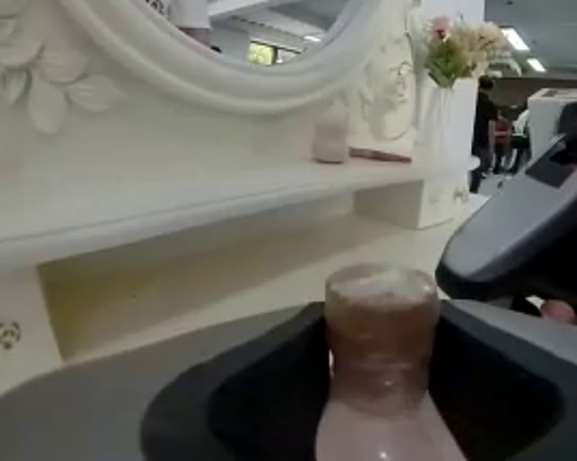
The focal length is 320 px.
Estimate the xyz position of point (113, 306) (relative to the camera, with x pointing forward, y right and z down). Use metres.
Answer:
(0.253, -0.134, 0.062)

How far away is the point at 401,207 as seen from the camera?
42.9cm

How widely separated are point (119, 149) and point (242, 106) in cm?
11.9

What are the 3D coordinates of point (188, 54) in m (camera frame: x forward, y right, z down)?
(0.253, -0.092, -0.143)

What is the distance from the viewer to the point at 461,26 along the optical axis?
18.07 inches

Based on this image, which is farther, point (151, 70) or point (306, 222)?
point (306, 222)

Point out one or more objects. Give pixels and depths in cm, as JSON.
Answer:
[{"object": "brownish cap", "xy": [384, 322], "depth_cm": 8.6}]

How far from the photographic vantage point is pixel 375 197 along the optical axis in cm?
45.6

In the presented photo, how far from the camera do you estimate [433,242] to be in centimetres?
39.0

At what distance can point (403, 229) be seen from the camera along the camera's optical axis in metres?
0.43

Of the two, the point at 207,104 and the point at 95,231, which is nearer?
the point at 95,231

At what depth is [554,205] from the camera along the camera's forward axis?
0.347 feet

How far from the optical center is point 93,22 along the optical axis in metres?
0.20

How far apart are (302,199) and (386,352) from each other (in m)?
0.18

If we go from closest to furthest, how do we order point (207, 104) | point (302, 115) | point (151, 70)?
point (151, 70), point (207, 104), point (302, 115)

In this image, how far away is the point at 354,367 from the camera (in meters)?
0.10

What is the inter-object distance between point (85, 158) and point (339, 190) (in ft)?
0.70

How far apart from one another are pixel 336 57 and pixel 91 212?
0.33m
